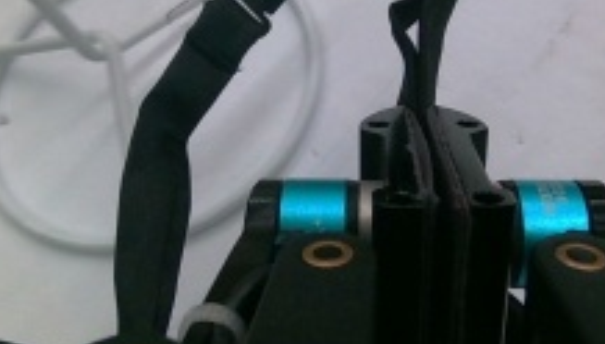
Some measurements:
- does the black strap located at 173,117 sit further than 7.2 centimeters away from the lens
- Yes.
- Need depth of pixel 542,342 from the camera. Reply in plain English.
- 6.9 centimeters.
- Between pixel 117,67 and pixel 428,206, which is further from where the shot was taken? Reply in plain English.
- My answer is pixel 117,67.
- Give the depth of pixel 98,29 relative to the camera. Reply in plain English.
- It's roughly 25.9 centimeters from the lens.
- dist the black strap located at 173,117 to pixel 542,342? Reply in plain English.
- Roughly 8.9 centimeters in a straight line.
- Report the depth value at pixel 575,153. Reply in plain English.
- 19.6 centimeters.
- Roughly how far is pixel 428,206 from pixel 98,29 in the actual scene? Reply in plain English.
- Roughly 21.6 centimeters.
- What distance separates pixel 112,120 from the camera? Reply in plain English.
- I'd say 23.9 centimeters.
